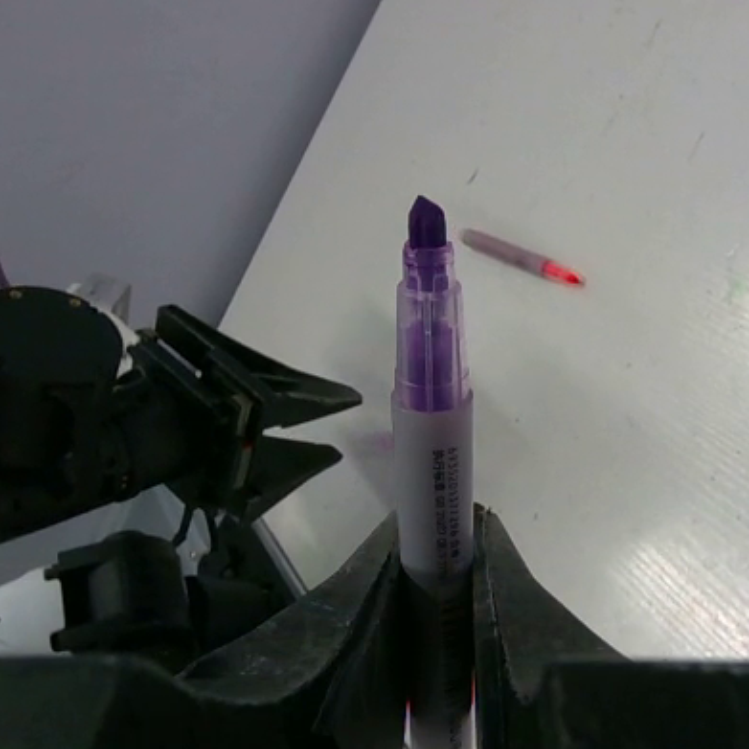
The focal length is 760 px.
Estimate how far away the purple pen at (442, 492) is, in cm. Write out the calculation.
Real span ≈ 1.0 cm
Edge pixels: (395, 492), (470, 492)
Apparent span = 470 − 395 = 75 px
Distance from the camera = focal length × real span ÷ apparent span = 760 × 1.0 ÷ 75 = 10.1 cm
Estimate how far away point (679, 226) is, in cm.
40.1
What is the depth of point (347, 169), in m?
0.619
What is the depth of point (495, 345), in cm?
47.3
